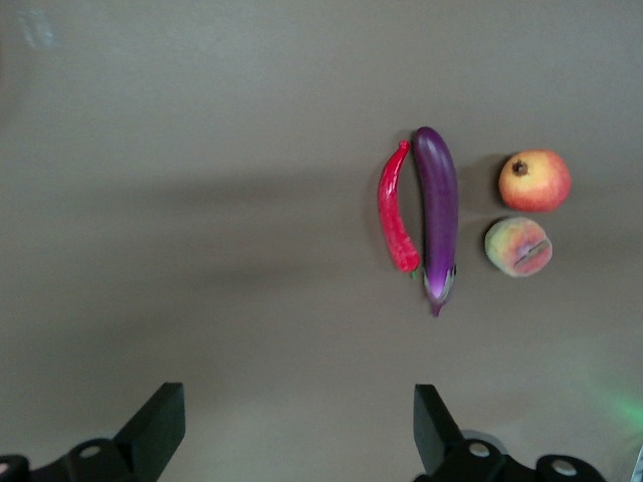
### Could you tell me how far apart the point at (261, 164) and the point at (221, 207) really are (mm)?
64 mm

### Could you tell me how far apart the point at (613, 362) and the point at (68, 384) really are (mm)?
842 mm

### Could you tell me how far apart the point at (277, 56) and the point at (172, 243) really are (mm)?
226 mm

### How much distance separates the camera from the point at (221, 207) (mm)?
426 mm

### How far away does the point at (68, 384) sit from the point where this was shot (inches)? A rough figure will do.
17 in

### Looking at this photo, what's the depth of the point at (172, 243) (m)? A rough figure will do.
0.42 m

